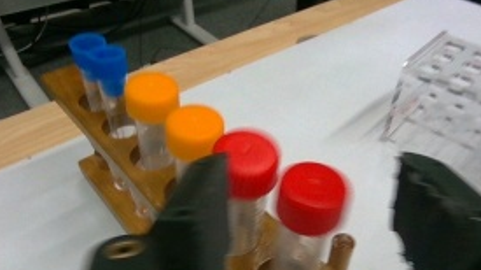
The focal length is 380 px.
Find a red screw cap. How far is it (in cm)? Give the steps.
Location: (312, 190)
Edge pixels: (304, 233), (318, 164)
Size in pixels = sqrt((318 - 304)^2 + (233 - 164)^2) = 70 px
Real size: about 2.0 cm
Distance = focal length * real size / size in pixels = 380 * 2.0 / 70 = 10.9 cm
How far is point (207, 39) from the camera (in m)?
1.709
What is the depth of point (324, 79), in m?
0.398
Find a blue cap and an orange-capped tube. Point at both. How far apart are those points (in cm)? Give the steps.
Blue cap: at (109, 69), depth: about 17.2 cm
Orange-capped tube: at (195, 123), depth: about 13.5 cm
Difference in the image plane: about 5.6 cm
Depth difference = 17.2 - 13.5 = 3.7 cm
Distance = sqrt(difference in the image plane^2 + depth difference^2) = sqrt(5.6^2 + 3.7^2) = 6.7 cm
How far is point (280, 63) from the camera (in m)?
0.416
